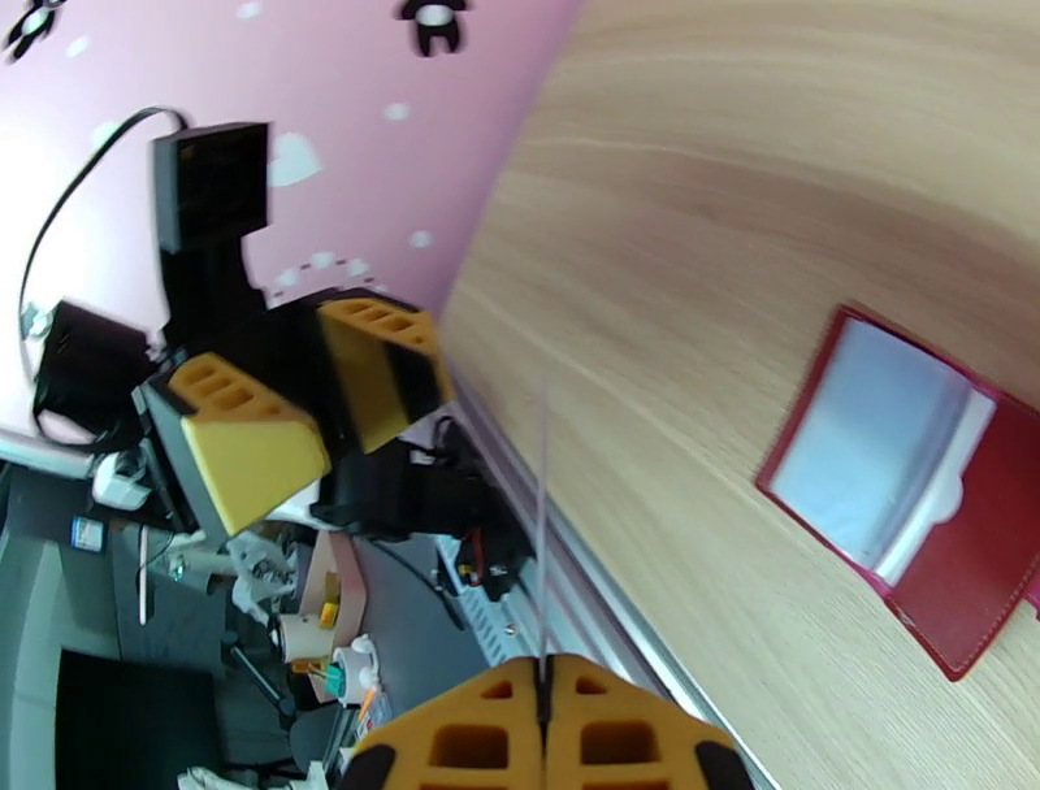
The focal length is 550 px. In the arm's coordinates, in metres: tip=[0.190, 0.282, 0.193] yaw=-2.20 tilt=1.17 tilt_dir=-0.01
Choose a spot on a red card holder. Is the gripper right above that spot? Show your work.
Red card holder: pixel (904, 459)
Going straight down, the gripper lands at: (881, 608)
Gap right in the image ≈ 0.019 m
Gap up in the image ≈ 0.062 m
Image right, in the arm's axes = (cos(yaw), sin(yaw)) = (cos(-2.20), sin(-2.20)) = (-0.589, -0.808)
Image up, in the arm's axes = (-sin(yaw), cos(yaw)) = (0.808, -0.589)
Move = gap right × image right + gap up × image up = 0.019 × (-0.589, -0.808) + 0.062 × (0.808, -0.589) = (0.039, -0.052) m
New position = tip + move = (0.190, 0.282) + (0.039, -0.052) = (0.229, 0.230) m
Length of the move = √(0.039² + (-0.052)²) = 0.065 m
Lined up (within 0.02 m)? 0.065 ≥ 0.02, so no
